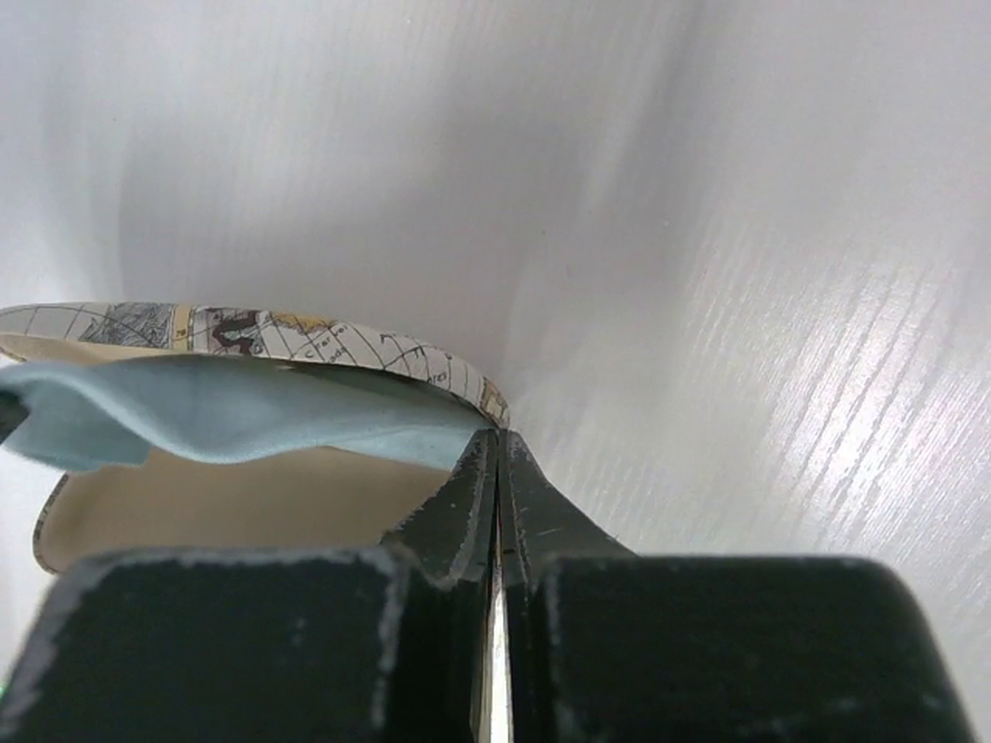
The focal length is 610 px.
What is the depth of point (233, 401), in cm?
15.1
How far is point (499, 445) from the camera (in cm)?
13.1
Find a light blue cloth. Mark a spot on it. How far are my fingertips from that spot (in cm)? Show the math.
Where the fingertips would meet: at (498, 440), depth ~ 14.9 cm
Light blue cloth: at (205, 409), depth ~ 14.9 cm
Forward = object depth - fingertip depth = 14.9 - 14.9 = 0.0 cm
Right of the fingertips ~ -7.2 cm
Down from the fingertips ~ -0.8 cm
Total distance = sqrt(forward**2 + right**2 + down**2) = sqrt(0.0**2 + (-7.2)**2 + (-0.8)**2) = 7.2 cm
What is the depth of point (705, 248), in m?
0.152
